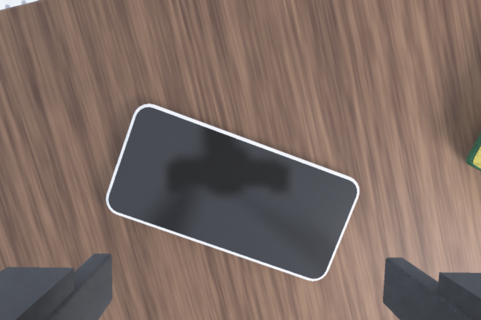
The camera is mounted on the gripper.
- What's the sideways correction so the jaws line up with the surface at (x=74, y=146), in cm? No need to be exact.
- left by 10 cm
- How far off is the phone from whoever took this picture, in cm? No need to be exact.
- 23 cm
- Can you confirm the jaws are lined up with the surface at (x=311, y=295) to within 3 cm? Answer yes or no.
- no
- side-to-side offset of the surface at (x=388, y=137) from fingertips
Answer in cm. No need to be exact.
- right by 10 cm
